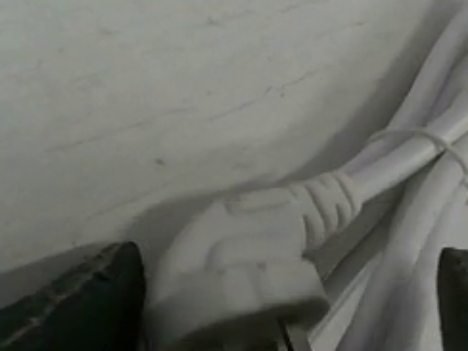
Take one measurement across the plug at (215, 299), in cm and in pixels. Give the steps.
True size ~ 3.0 cm
Edge pixels: (152, 289), (320, 317)
Size in pixels = sqrt((320 - 152)**2 + (317 - 289)**2) = 170 px
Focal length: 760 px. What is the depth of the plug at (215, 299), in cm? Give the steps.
Distance from the camera = focal length * true size / size in pixels = 760 * 3.0 / 170 = 13.4 cm
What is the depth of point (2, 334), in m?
0.096
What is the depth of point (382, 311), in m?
0.147
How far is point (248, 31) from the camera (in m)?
0.175
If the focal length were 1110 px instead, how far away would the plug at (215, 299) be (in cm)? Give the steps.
Distance from the camera = focal length * true size / size in pixels = 1110 * 3.0 / 170 = 19.6 cm
